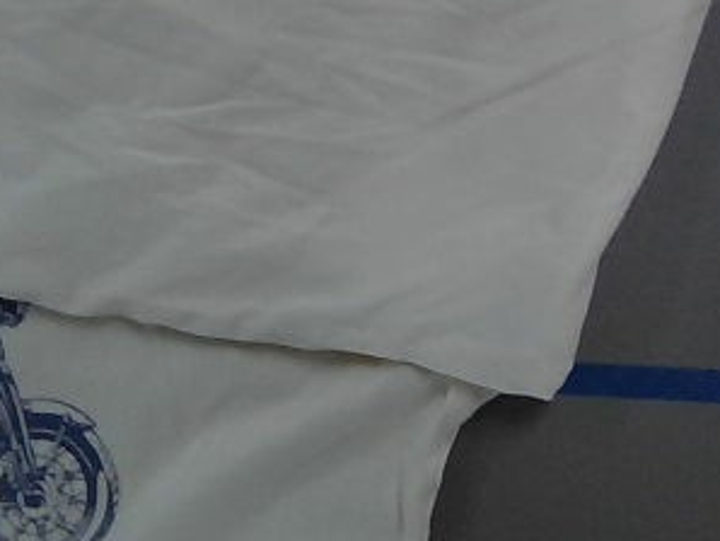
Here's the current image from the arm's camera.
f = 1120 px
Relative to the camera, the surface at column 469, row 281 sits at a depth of 0.32 m.
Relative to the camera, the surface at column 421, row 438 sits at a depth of 0.33 m.
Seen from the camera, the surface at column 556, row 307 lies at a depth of 0.32 m.
